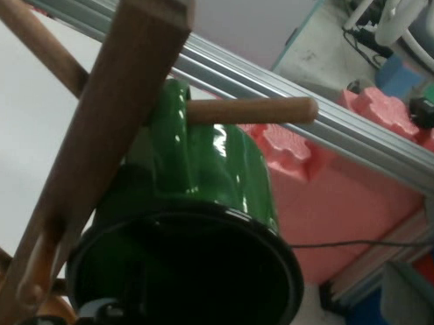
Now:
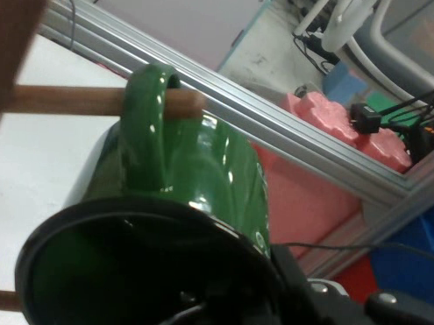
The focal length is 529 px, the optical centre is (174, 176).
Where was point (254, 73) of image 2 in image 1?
[304, 70]
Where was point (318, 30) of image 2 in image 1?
[369, 23]
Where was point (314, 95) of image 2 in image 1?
[371, 90]
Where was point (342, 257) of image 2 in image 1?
[407, 254]
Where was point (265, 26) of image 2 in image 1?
[314, 22]
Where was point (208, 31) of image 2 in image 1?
[261, 32]
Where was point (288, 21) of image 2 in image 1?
[337, 15]
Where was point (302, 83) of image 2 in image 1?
[355, 78]
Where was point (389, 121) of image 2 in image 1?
out of view
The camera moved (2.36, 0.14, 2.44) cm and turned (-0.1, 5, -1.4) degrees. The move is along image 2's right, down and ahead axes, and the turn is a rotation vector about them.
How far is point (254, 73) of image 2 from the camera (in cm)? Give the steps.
In image 1: (304, 70)
Lens distortion: small
Corrected for the turn = (304, 70) rotated by (0.1, -5, 1.4) degrees = (258, 74)
Shift in x = 258 - 254 = 4 px, too small to triangulate
Depth ~ 256.7 cm
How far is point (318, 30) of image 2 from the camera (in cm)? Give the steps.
In image 1: (369, 23)
Lens distortion: small
Corrected for the turn = (369, 23) rotated by (0.1, -5, 1.4) degrees = (322, 30)
Shift in x = 322 - 318 = 4 px, too small to triangulate
Depth ~ 333.0 cm
